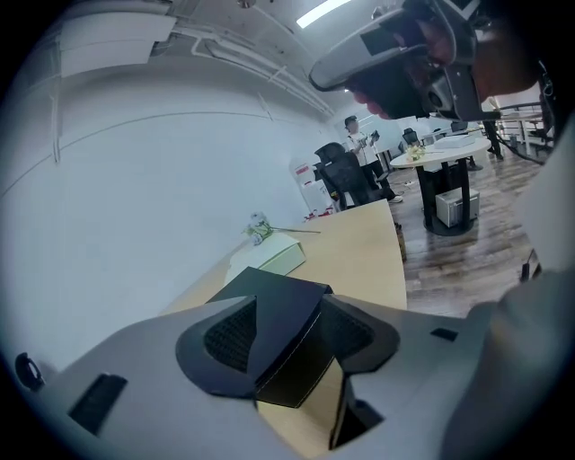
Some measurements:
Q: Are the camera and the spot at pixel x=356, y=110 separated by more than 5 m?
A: No
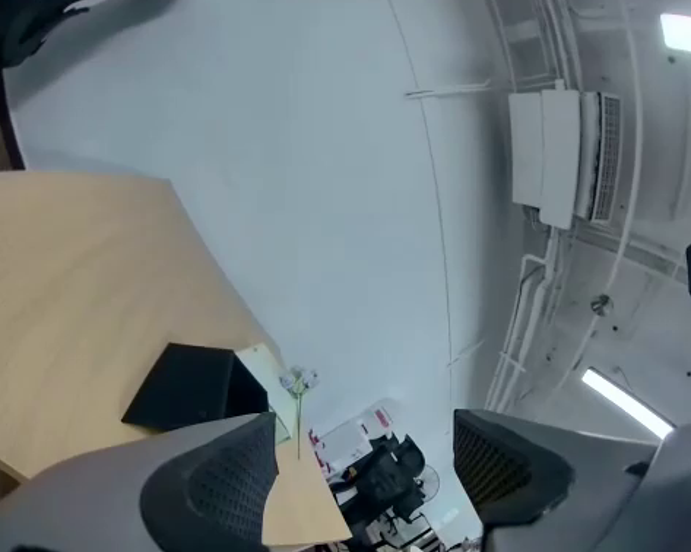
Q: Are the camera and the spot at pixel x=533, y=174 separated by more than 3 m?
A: No
